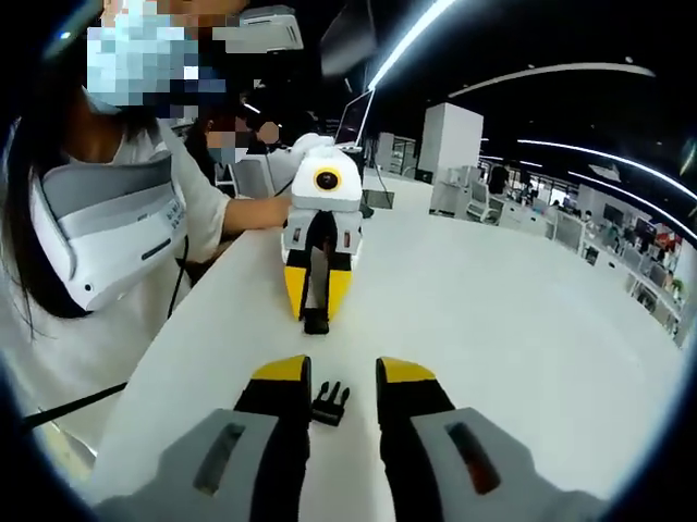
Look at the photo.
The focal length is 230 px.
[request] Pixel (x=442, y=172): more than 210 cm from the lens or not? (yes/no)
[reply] Yes
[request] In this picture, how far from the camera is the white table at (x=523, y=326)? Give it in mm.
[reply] Roughly 213 mm.
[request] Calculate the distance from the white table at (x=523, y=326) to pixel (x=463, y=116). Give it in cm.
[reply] Roughly 559.8 cm in a straight line.
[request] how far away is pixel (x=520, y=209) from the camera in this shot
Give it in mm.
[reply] Depth: 2344 mm.
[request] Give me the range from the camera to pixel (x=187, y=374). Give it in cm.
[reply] Around 12.7 cm.
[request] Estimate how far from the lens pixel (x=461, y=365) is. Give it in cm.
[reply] I'd say 16.6 cm.
